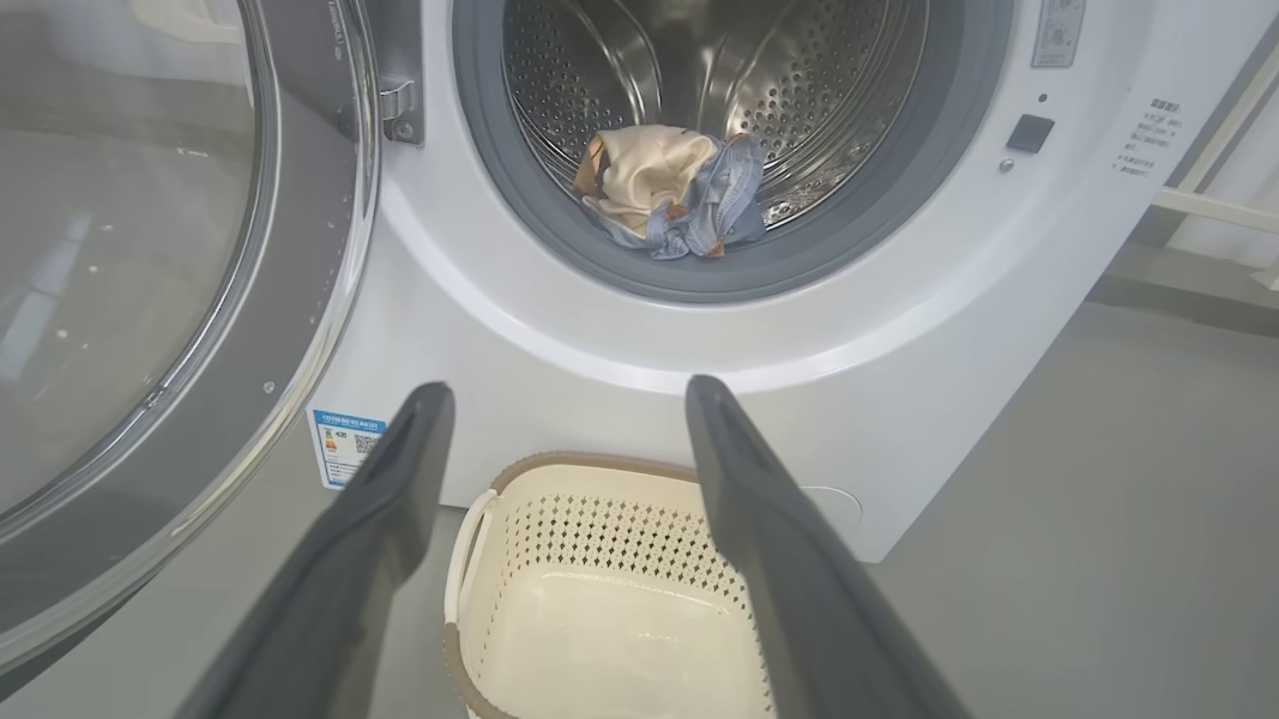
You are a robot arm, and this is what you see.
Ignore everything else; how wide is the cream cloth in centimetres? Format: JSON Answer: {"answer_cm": 8.4}
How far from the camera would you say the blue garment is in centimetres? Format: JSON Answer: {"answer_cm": 43.0}
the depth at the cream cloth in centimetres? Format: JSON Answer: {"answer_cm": 42.2}
